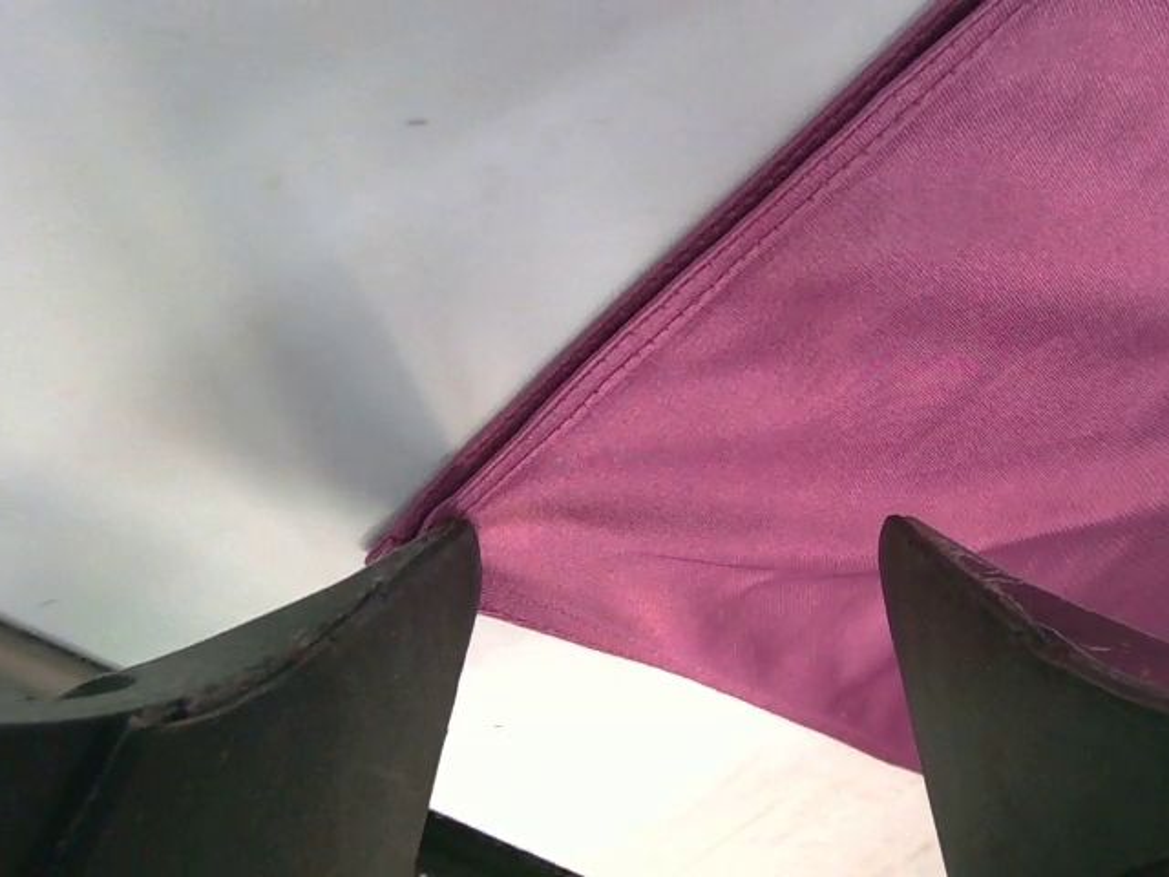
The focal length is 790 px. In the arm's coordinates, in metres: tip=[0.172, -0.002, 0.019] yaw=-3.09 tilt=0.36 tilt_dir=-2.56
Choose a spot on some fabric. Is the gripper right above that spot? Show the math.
Fabric: at (1056, 329)
Going straight down, the gripper lands at: (645, 483)
Error right in the image ~ 0.091 m
Error up in the image ~ 0.020 m
Image right, in the arm's axes = (cos(yaw), sin(yaw)) = (cos(-3.09), sin(-3.09)) = (-0.999, -0.052)
Image up, in the arm's axes = (-sin(yaw), cos(yaw)) = (0.052, -0.999)
Move = error right * image right + error up * image up = 0.091 * (-0.999, -0.052) + 0.020 * (0.052, -0.999) = (-0.090, -0.025) m
Target = tip + move = (0.172, -0.002) + (-0.090, -0.025) = (0.082, -0.027) m
Distance to move = sqrt((-0.090)**2 + (-0.025)**2) = 0.093 m
Lined up (within 0.02 m)? 0.093 >= 0.02, so no
